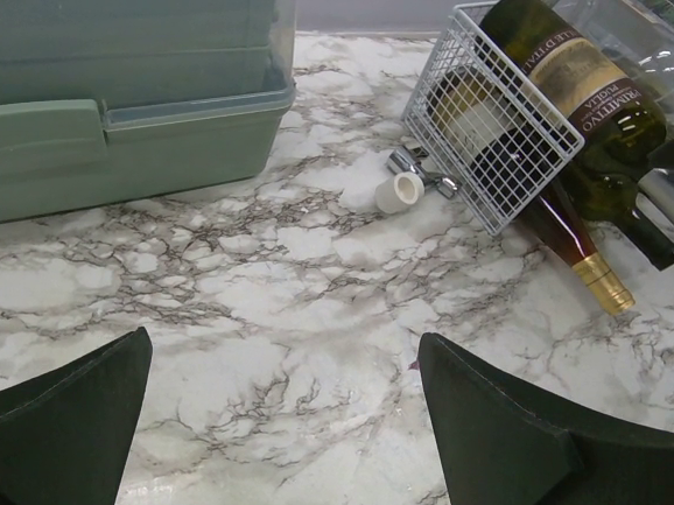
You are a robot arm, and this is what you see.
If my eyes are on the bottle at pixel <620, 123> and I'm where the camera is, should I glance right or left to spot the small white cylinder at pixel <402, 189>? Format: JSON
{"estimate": "left"}
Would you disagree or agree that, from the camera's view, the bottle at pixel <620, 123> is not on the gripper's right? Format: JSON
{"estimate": "disagree"}
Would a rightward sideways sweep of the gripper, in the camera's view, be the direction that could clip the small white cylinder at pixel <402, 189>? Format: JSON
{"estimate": "yes"}
